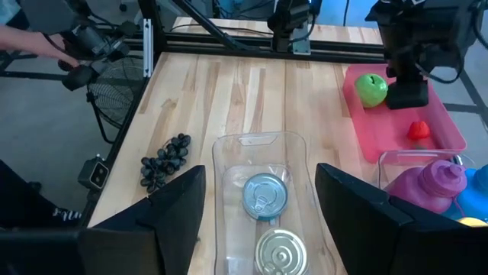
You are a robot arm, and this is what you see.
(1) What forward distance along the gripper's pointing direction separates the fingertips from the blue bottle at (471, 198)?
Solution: Approximately 206 millimetres
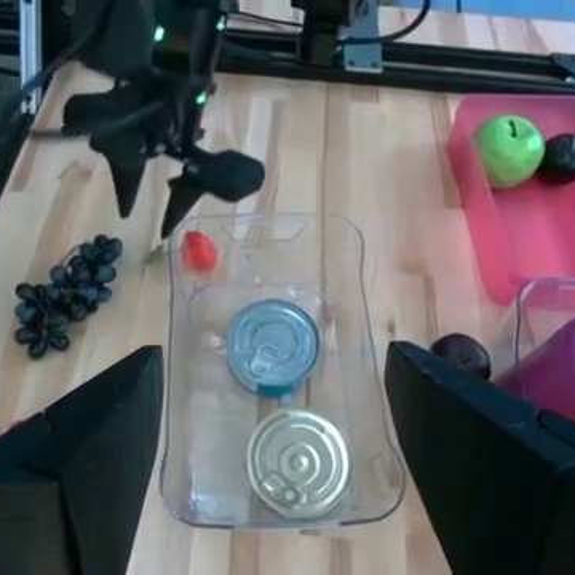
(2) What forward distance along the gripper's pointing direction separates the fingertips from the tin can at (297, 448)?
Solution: Approximately 251 millimetres
